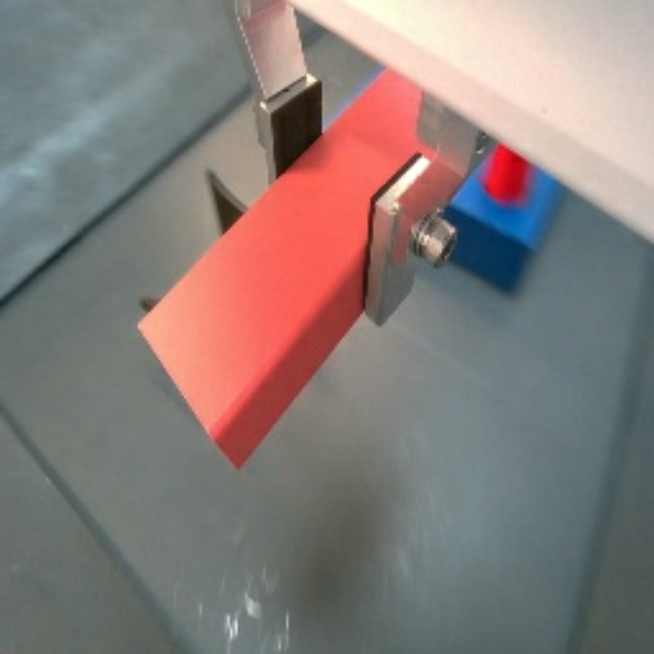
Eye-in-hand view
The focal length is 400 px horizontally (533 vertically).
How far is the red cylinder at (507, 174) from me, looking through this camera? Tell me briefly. Approximately 346 mm.
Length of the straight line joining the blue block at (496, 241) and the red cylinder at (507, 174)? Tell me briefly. About 43 mm apart.
